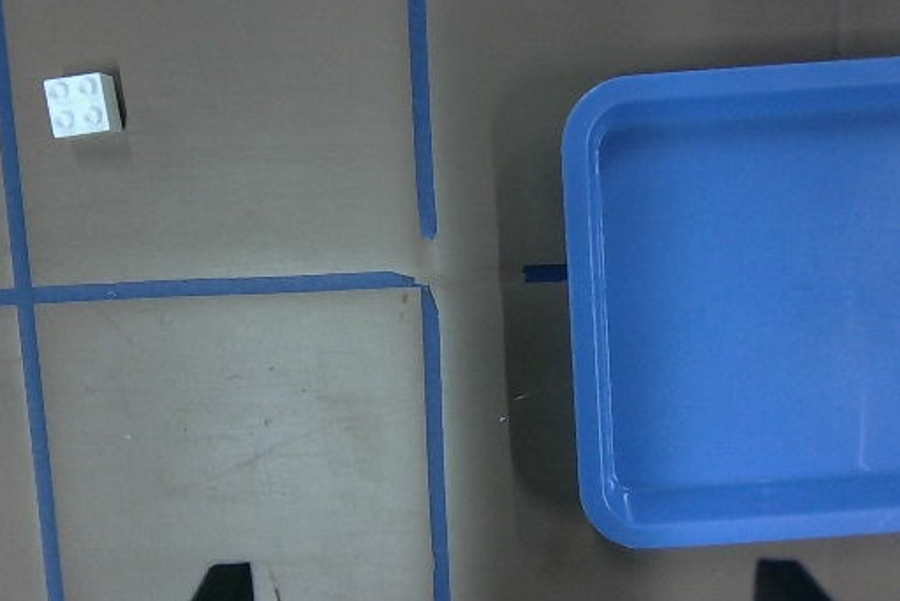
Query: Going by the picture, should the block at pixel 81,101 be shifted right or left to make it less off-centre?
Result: Right
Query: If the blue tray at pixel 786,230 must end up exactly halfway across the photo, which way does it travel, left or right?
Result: Left
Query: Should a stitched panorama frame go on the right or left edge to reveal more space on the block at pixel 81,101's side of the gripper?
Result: Left
